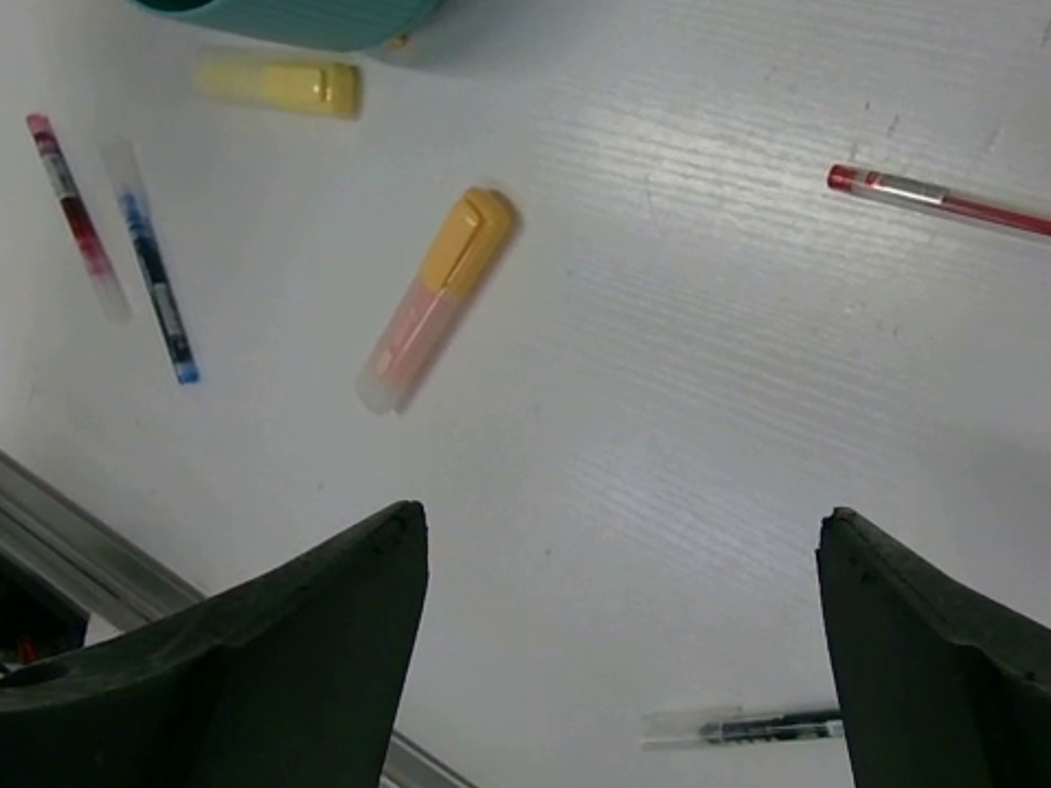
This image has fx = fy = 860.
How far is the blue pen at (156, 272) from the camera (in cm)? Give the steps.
Actual size ≈ 14.8 cm
Edges: (114, 141), (193, 383)
Size in the image = √((193 − 114)² + (383 − 141)²) = 255 px
Depth = focal length × actual size ÷ size in the image = 860 × 14.8 ÷ 255 = 49.9 cm
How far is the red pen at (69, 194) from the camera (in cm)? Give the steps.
Actual size ≈ 14.0 cm
Edges: (36, 115), (122, 322)
Size in the image = √((122 − 36)² + (322 − 115)²) = 224 px
Depth = focal length × actual size ÷ size in the image = 860 × 14.0 ÷ 224 = 53.8 cm
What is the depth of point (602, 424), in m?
0.35
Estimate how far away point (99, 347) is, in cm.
53.2
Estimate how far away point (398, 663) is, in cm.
13.4
